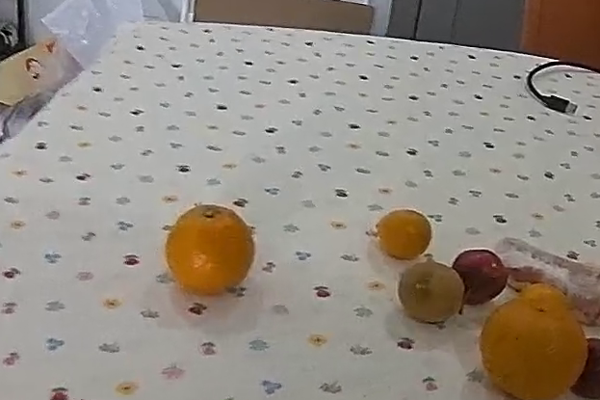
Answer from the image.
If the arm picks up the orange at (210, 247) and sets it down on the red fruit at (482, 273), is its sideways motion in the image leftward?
no
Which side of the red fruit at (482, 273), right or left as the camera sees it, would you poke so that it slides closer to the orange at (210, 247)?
right
